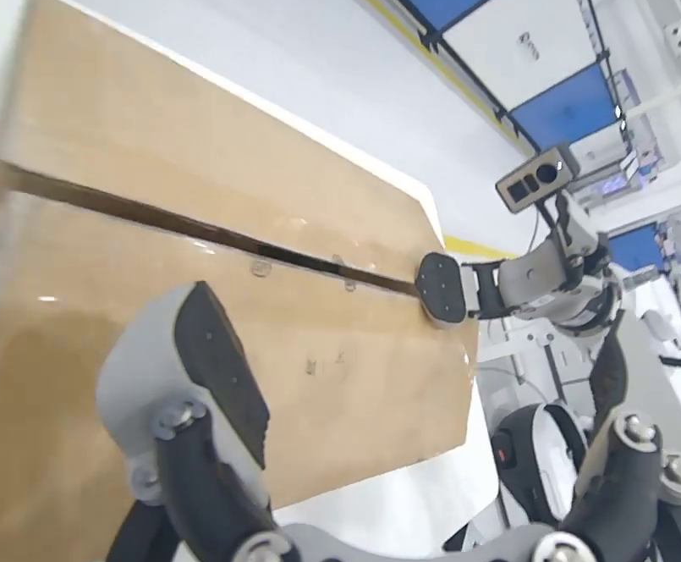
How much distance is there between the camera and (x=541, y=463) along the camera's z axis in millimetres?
1581

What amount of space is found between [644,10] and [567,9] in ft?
18.29

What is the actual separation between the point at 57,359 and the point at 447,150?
107.30 inches

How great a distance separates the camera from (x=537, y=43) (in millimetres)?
2977

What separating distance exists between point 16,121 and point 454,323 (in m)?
0.26

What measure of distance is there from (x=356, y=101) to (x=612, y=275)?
182.3 centimetres

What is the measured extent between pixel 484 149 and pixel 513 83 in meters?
0.77

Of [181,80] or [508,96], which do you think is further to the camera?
[508,96]

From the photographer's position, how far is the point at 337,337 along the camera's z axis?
260 millimetres

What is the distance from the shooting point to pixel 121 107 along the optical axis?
204 millimetres

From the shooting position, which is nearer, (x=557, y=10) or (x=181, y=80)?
(x=181, y=80)

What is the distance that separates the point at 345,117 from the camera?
1795mm

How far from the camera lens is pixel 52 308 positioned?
15.2cm

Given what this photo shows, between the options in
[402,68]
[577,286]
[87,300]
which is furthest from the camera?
[402,68]

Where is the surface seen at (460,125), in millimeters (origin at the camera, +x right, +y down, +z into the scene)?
(896, -1177, 2963)

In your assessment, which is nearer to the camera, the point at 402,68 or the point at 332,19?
the point at 332,19

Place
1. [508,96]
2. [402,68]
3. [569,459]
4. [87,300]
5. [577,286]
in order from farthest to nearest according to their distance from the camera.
[508,96] > [402,68] > [569,459] > [577,286] > [87,300]

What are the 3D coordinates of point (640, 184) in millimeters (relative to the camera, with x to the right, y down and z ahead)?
(4753, -1581, 5711)

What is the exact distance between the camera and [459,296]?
304mm

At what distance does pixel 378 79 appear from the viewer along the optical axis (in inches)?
85.76

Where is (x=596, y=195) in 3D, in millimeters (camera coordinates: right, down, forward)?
(4287, -1476, 6197)

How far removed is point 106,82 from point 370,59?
88.66 inches

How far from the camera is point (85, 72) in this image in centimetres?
20.0
